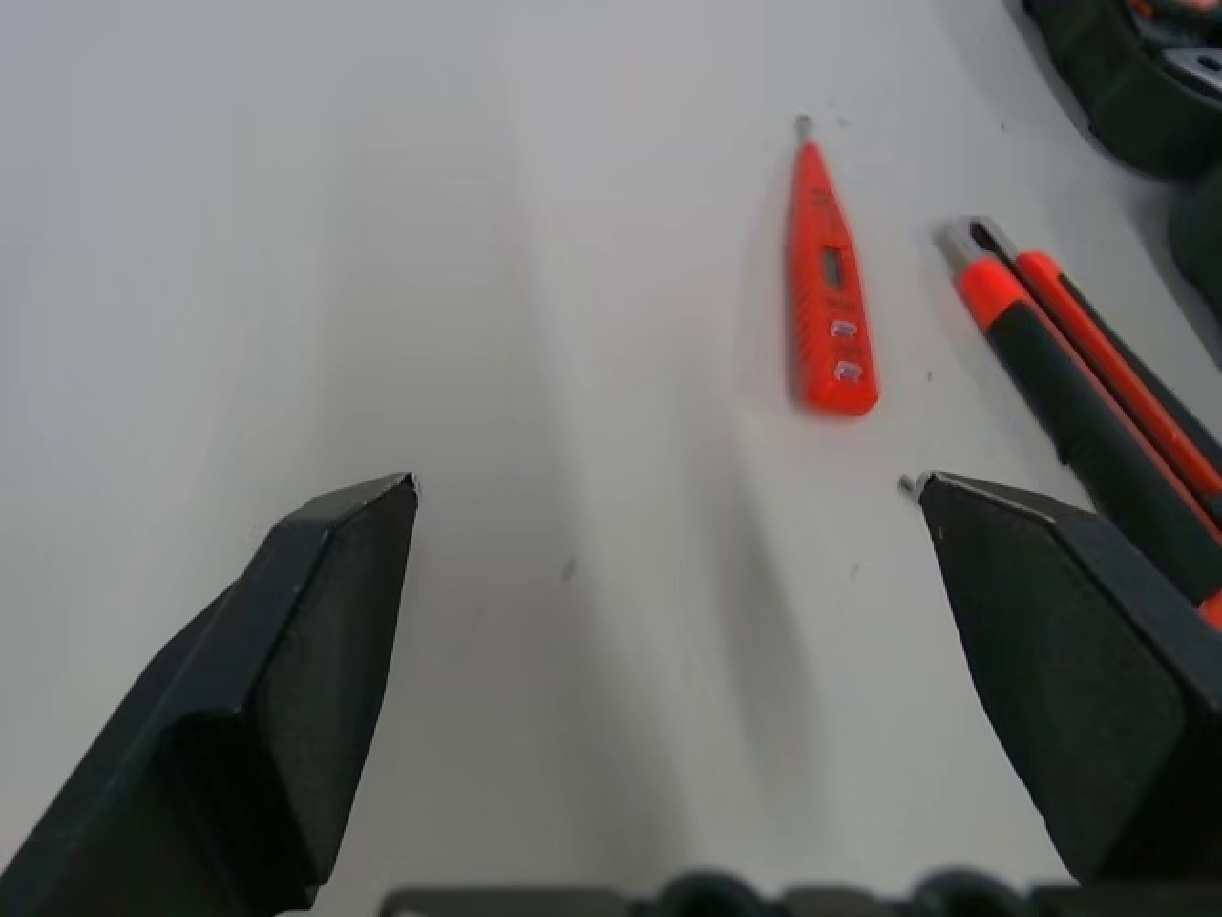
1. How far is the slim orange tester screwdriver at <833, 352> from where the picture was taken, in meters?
0.162
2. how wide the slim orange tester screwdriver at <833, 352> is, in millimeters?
15
